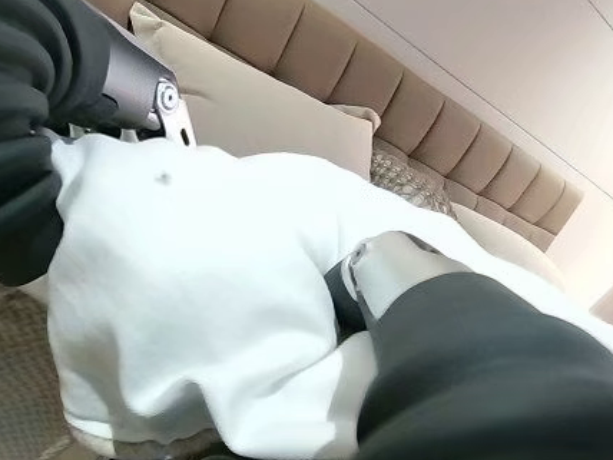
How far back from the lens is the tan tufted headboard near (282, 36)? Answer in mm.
1142 mm
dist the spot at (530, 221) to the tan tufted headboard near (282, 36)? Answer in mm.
1173 mm
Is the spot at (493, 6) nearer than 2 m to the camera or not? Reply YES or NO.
YES
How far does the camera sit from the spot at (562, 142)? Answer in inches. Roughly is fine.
73 in
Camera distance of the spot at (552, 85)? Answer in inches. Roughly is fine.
67 in
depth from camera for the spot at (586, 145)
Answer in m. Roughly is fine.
1.89 m
